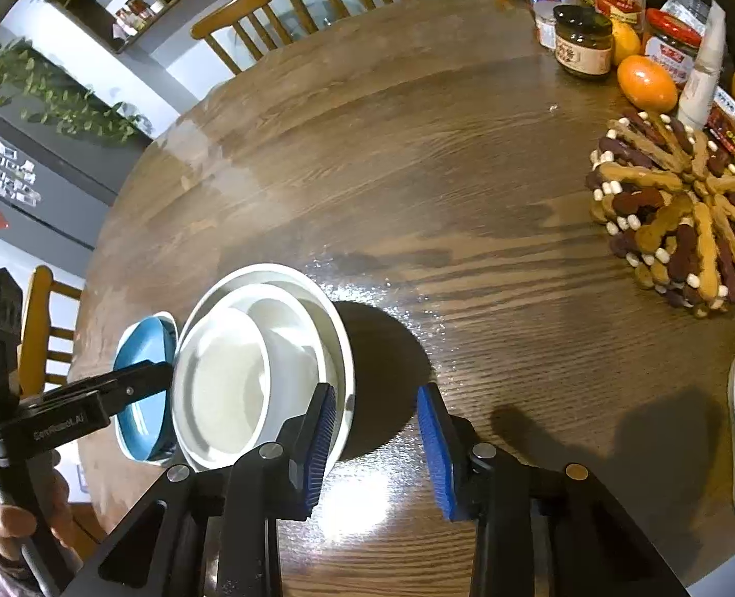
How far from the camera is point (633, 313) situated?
0.139m

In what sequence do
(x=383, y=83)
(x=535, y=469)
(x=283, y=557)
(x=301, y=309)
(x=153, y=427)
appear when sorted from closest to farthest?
(x=535, y=469)
(x=301, y=309)
(x=283, y=557)
(x=153, y=427)
(x=383, y=83)

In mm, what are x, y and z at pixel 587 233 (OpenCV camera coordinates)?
(141, -43, 164)

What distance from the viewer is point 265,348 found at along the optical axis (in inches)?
5.45

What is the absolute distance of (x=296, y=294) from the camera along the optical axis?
6.45 inches

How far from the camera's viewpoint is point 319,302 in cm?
15.2

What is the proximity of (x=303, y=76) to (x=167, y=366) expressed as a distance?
0.404m

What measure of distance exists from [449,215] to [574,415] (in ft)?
0.493

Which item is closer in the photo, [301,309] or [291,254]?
[301,309]

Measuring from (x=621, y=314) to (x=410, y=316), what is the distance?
0.133 meters

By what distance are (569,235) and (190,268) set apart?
347 mm

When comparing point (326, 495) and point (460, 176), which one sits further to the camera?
point (460, 176)

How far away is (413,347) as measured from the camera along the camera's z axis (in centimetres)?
18.7

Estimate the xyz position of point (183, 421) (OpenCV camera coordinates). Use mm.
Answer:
(-114, 74, 161)

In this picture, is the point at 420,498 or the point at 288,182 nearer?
the point at 420,498

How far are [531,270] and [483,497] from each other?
5.80 inches

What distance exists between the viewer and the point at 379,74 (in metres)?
0.295

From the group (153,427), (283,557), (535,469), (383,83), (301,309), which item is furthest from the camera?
(383,83)

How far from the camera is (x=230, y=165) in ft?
1.117

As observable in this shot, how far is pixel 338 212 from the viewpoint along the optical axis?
24.3cm

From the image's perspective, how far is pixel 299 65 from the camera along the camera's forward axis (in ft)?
1.249

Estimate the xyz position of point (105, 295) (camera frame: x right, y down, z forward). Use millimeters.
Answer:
(-456, -11, 408)

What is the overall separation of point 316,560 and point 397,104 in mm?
388
